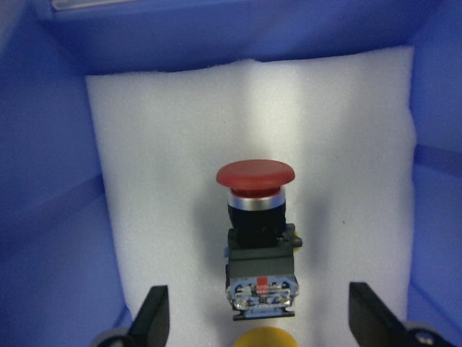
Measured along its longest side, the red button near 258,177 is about 41 mm.
